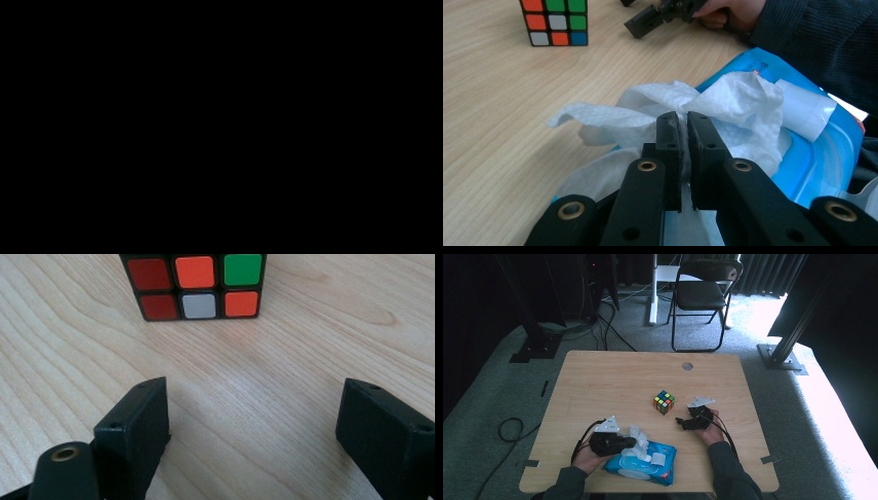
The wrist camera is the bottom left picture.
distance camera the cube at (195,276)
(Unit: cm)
11.1 cm
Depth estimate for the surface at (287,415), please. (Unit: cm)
10.7 cm
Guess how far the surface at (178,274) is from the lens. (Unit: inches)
4.3 in
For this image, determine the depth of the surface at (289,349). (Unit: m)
0.123 m
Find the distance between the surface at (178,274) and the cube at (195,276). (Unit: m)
0.007 m
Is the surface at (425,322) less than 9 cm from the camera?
no
